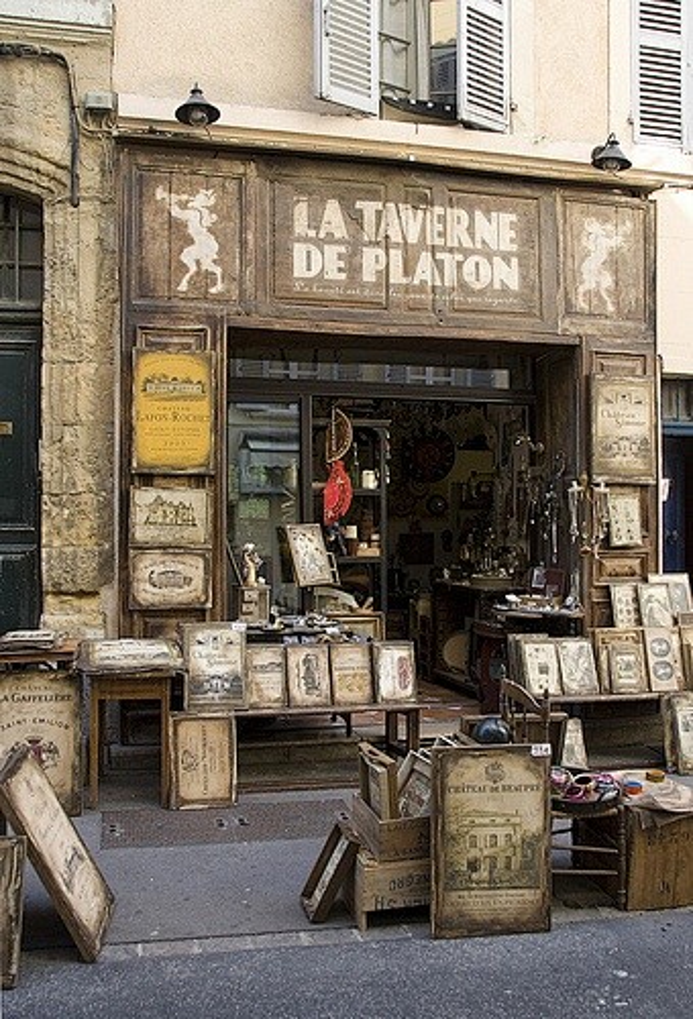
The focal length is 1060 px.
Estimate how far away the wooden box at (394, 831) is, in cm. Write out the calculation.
Edge pixels: (348, 815), (430, 841)
True span ≈ 38.4 cm
Apparent span = √((430 − 348)² + (841 − 815)²) = 86 px
Depth = focal length × true span / apparent span = 1060 × 38.4 / 86 = 473.3 cm
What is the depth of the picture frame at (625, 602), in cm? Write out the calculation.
Edge pixels: (622, 582), (627, 628)
True span ≈ 36.5 cm
Apparent span = √((627 − 622)² + (628 − 582)²) = 46 px
Depth = focal length × true span / apparent span = 1060 × 36.5 / 46 = 841.1 cm
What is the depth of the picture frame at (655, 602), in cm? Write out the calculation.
Edge pixels: (655, 583), (655, 627)
True span ≈ 34.5 cm
Apparent span = 627 − 583 = 44 px
Depth = focal length × true span / apparent span = 1060 × 34.5 / 44 = 831.1 cm
